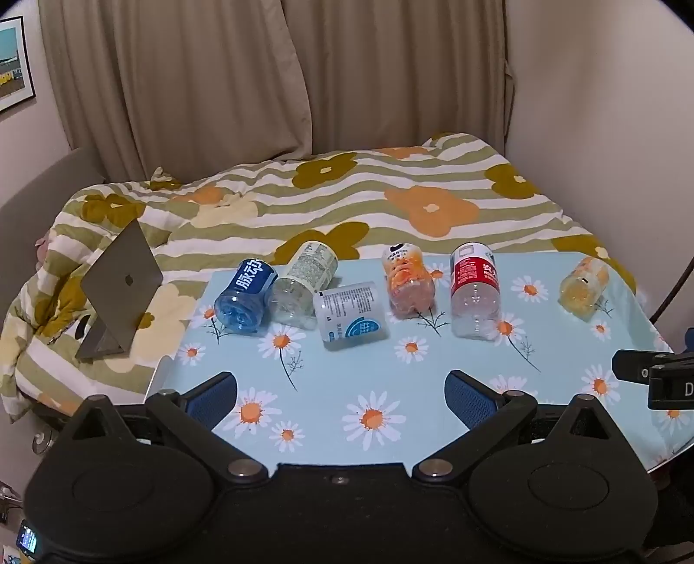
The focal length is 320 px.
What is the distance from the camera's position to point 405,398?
1.071 ft

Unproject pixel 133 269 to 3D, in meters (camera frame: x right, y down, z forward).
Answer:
(-0.526, -0.082, 0.695)

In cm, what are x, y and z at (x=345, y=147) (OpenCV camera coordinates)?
(1.3, -73.3, 142.4)

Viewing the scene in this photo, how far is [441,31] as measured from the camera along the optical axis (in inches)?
39.57

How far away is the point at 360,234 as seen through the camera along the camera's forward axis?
80.7 cm

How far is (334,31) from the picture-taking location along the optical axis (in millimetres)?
1007

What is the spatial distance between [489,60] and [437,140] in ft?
1.619

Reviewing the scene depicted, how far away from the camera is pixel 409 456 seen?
0.281 meters

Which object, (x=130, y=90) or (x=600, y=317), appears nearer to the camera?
(x=600, y=317)

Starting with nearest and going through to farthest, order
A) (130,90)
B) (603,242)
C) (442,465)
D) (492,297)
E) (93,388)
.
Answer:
(442,465) < (492,297) < (93,388) < (603,242) < (130,90)

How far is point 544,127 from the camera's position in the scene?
3.139 feet

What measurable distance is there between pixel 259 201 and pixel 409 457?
983 millimetres

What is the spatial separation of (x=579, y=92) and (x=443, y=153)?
650 mm

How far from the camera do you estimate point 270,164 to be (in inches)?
49.95

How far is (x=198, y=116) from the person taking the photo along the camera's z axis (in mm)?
1215

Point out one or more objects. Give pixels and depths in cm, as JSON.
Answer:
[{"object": "daisy tablecloth", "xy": [347, 391], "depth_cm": 34.1}, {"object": "laptop", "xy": [117, 286], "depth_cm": 62.5}, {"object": "orange cup", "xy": [408, 277], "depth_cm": 37.7}, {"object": "white-label cup", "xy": [351, 316], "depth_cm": 35.5}, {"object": "blue cup", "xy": [245, 296], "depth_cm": 38.4}, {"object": "flowered striped quilt", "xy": [347, 195], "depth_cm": 96.6}]

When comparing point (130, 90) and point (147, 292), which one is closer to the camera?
point (147, 292)

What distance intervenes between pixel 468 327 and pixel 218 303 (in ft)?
1.007
